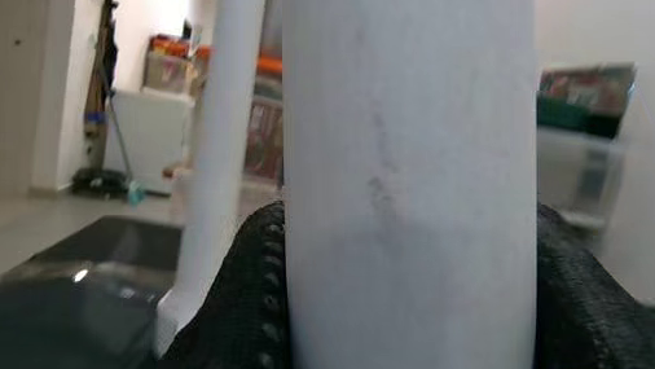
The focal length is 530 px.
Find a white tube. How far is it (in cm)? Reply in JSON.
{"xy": [412, 70], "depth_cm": 5.7}
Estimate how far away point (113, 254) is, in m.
0.514
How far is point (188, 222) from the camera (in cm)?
30.7
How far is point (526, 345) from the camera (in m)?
0.062
